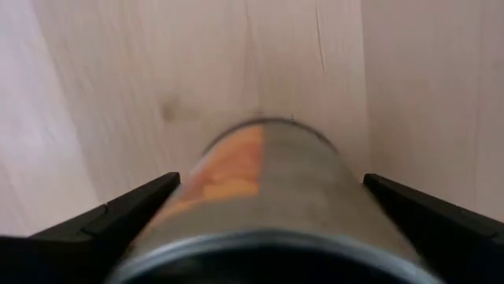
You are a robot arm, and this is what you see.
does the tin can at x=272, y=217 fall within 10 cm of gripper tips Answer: yes
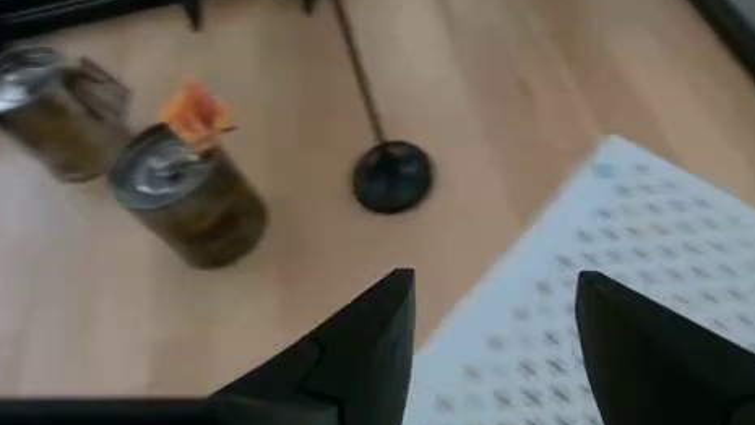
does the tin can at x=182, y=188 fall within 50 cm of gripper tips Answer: yes
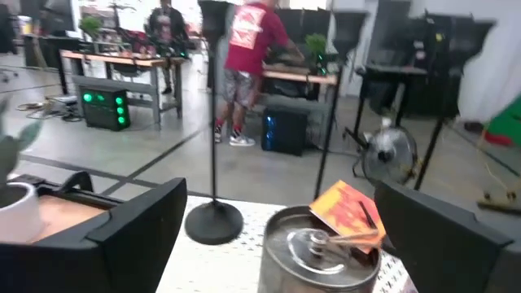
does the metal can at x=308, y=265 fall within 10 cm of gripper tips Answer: yes
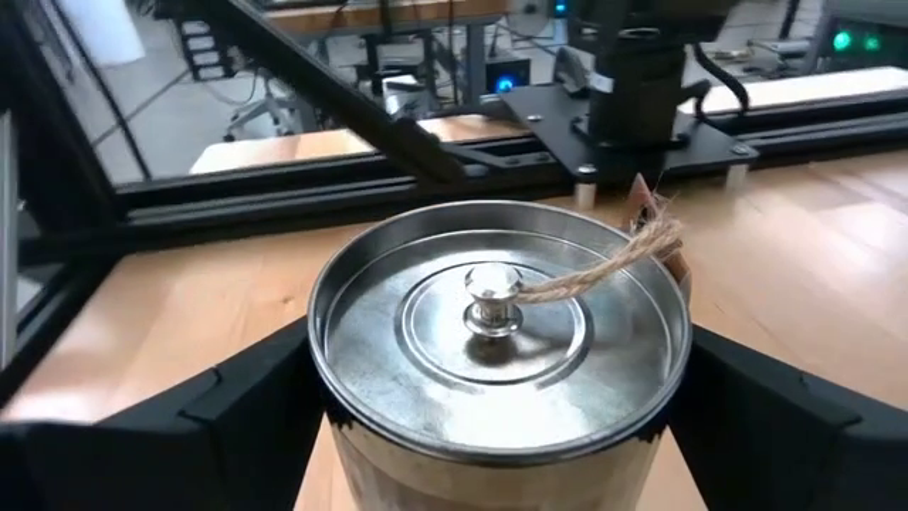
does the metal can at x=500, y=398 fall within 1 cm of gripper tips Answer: no
